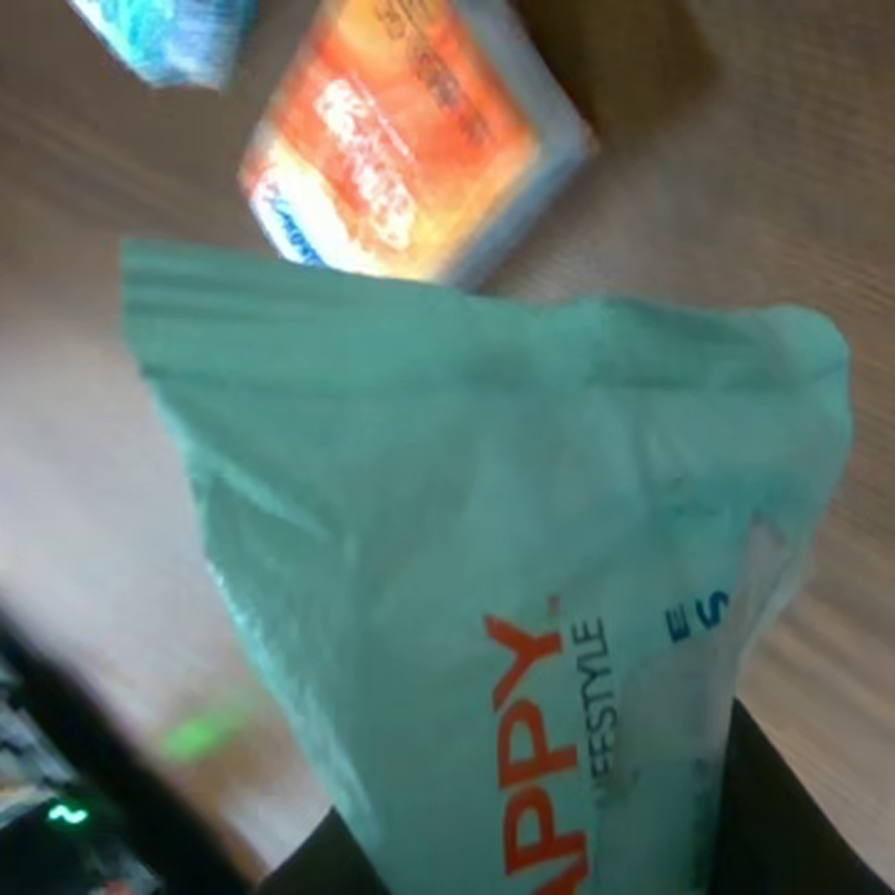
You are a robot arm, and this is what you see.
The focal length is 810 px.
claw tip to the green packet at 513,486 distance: 3.9 cm
